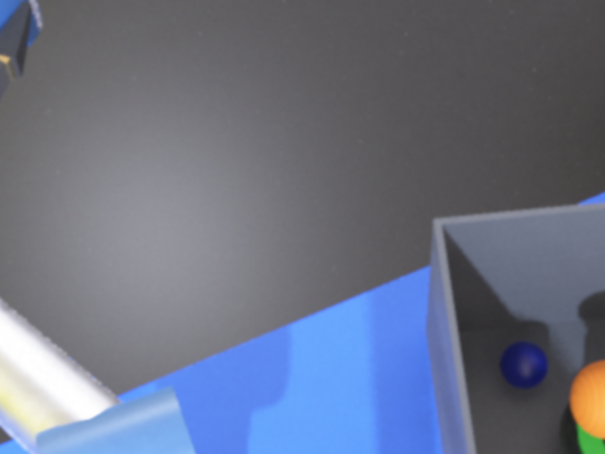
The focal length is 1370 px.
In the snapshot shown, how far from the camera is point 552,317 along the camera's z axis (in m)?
1.268

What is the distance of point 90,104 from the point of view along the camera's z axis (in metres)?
2.553

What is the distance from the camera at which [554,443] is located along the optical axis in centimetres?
122.4

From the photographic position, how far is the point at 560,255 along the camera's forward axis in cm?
115.5

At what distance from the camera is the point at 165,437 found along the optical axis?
0.831 metres
